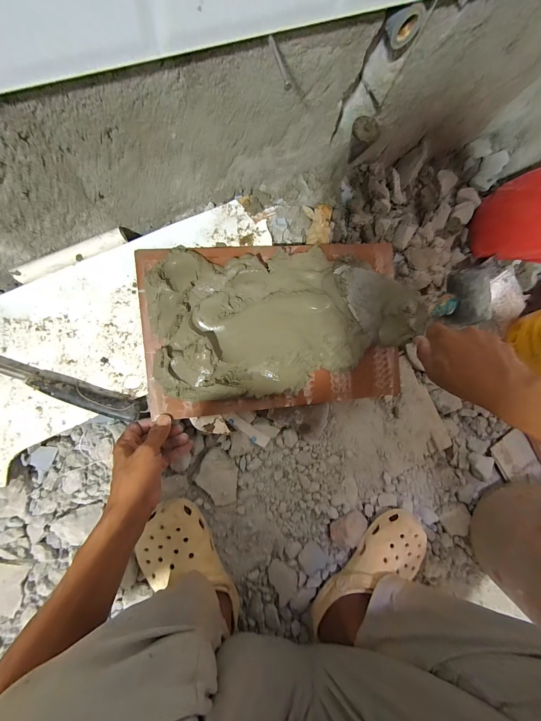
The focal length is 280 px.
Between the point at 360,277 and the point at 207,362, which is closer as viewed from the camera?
the point at 207,362

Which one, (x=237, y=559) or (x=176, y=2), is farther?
(x=237, y=559)

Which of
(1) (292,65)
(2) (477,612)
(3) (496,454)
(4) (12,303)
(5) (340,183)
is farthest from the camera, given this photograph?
(3) (496,454)

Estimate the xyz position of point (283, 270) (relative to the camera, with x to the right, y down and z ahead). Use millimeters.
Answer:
(20, -135, 417)

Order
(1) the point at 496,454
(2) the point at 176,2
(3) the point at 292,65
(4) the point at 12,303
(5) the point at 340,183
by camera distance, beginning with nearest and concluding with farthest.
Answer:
1. (2) the point at 176,2
2. (3) the point at 292,65
3. (4) the point at 12,303
4. (5) the point at 340,183
5. (1) the point at 496,454

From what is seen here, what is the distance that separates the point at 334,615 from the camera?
447 mm

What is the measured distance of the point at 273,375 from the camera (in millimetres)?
423

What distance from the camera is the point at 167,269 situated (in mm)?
397

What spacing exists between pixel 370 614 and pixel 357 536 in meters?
0.111

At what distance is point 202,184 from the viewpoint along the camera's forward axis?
0.384m

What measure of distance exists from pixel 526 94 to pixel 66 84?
0.814m

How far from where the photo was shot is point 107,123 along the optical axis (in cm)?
25.8

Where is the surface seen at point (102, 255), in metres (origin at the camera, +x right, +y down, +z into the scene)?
(-0.239, -0.149, 0.393)

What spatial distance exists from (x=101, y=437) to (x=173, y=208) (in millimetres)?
373

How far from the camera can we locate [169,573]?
16.67 inches

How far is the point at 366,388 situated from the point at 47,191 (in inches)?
19.04

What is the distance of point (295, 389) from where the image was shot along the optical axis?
43.1cm

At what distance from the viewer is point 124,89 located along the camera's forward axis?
0.779 ft

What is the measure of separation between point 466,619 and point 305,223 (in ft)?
1.865

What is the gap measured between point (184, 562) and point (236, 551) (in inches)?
3.82

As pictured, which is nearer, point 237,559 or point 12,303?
point 12,303

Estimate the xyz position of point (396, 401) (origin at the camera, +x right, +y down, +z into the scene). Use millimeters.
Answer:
(238, 77, 524)

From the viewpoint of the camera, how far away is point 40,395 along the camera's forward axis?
0.397 m
